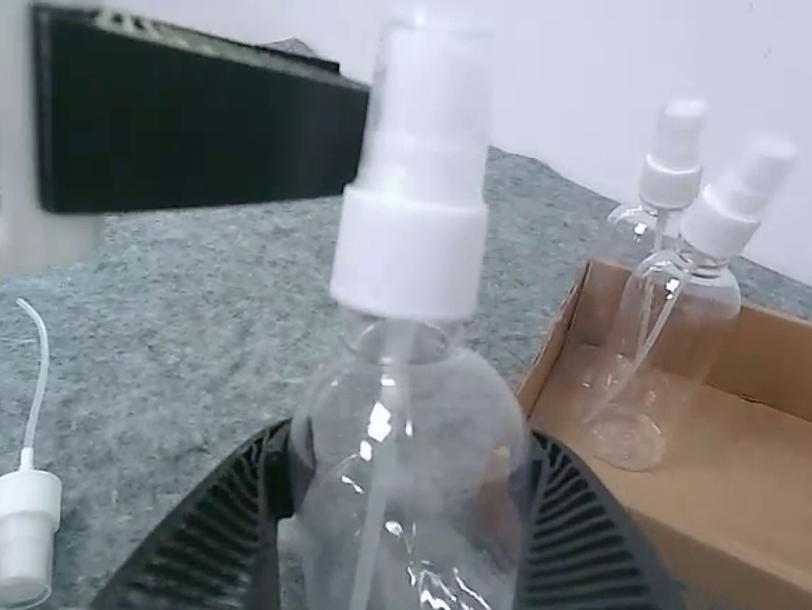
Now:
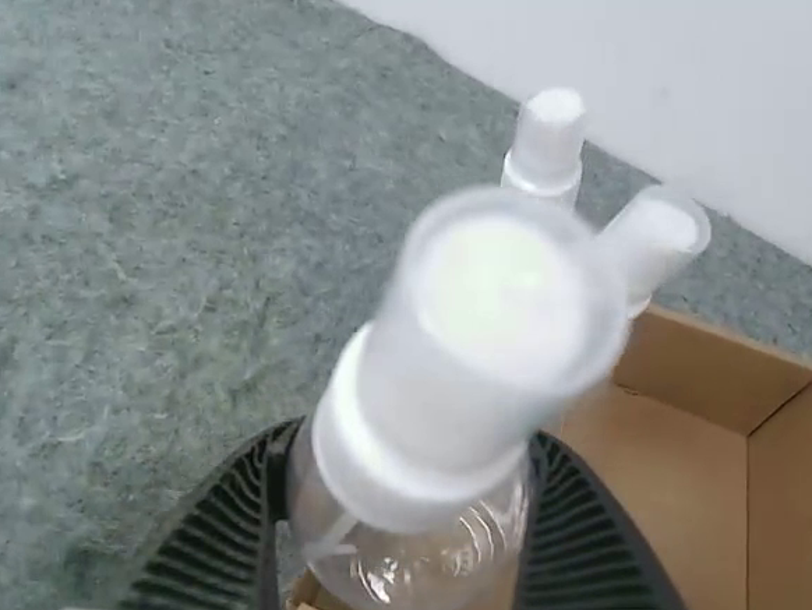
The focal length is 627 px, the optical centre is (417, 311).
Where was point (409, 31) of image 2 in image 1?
[534, 157]
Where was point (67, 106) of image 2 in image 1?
hidden
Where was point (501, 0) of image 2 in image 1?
[613, 129]
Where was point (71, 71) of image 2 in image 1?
hidden
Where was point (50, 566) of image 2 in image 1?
hidden
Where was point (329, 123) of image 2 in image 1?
hidden
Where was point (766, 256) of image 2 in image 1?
out of view
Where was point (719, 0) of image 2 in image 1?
[803, 113]
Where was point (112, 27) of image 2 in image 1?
hidden
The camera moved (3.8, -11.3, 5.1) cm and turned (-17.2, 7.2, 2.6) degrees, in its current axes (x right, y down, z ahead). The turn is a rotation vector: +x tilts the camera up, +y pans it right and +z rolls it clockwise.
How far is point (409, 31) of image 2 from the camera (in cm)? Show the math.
Match in image 1: (534, 157)
Lens distortion: small
With the camera's turn undone = (534, 157) rotated by (17.2, -7.2, -2.6) degrees = (451, -66)
Shift in y = -66 - 31 = -97 px
Pixels from centre = -66 - 311 = -377 px
Depth = (focal length * move down - pixels from centre * move ahead) / shift = (627 * (-11.3) - (-377) * 5.1) / (-97) = (-7085.1 - (-1922.7)) / (-97) = -5162.4 / (-97) = 53.2 cm
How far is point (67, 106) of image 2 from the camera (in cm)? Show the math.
Match in image 1: hidden, so can't triangulate
Depth ≈ 41.0 cm
